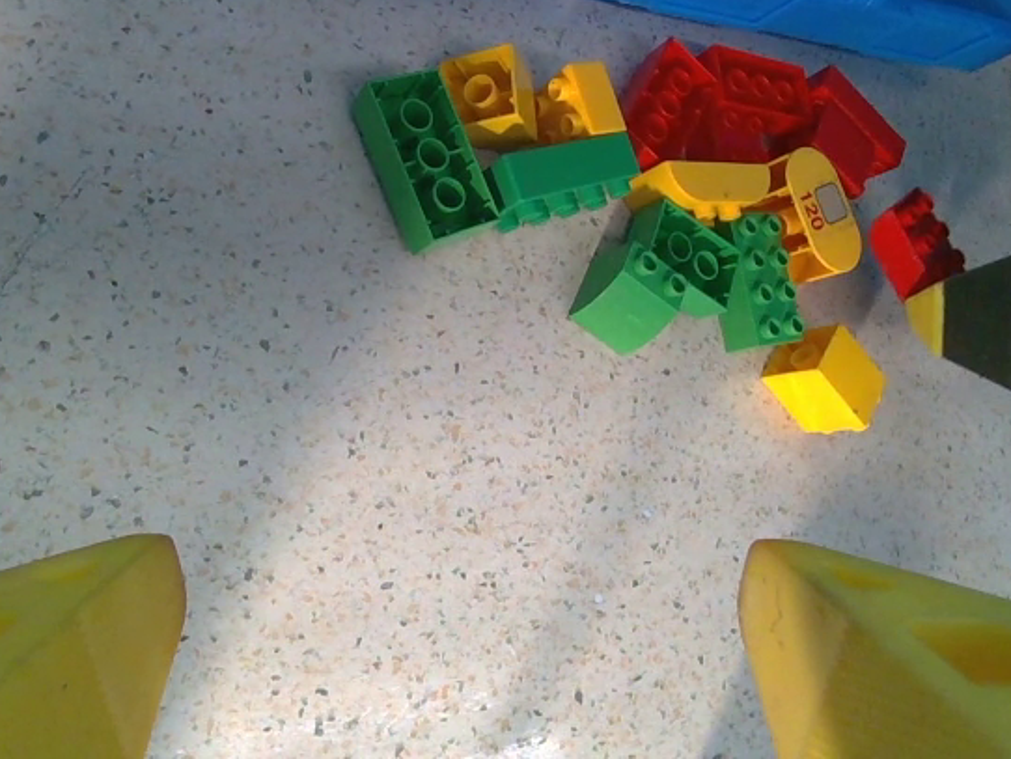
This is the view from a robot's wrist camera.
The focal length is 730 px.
Sliding a ruler held flat across the picture from its bottom edge upward, which of the green brick at 761,316 or the green lego at 409,125 does the ruler reach first?
the green brick
Counting pixel rows from the top of the image, which of the green lego at 409,125 or the green brick at 761,316 has the lower row index?
the green lego
The gripper is over the green lego at 409,125 and must go to the green brick at 761,316. Which way across the image should it move, left or right?
right
Which way do you tap the green brick at 761,316, left or right in this view, to open the gap between it and the green lego at 409,125?
right
